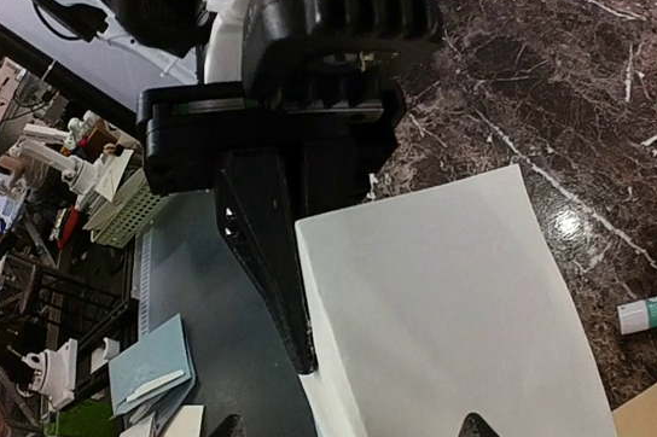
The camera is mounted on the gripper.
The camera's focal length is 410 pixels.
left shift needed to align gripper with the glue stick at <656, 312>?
No.
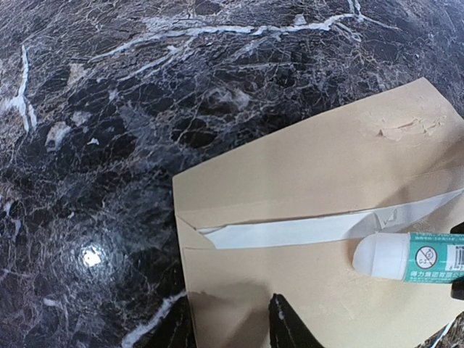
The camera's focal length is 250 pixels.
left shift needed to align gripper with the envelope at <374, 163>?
No.
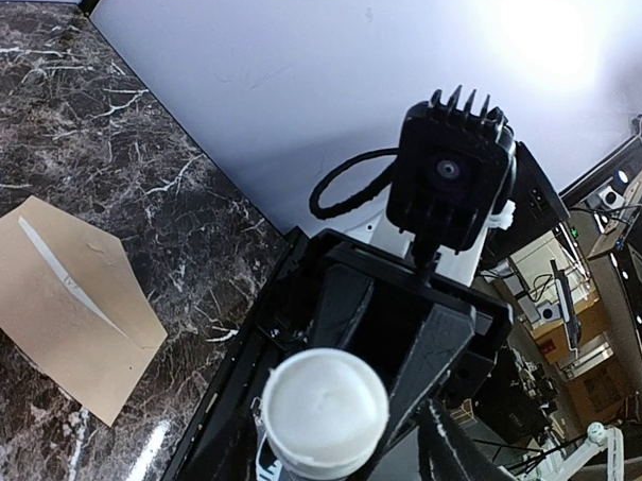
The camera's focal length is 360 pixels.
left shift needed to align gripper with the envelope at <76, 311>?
Yes.
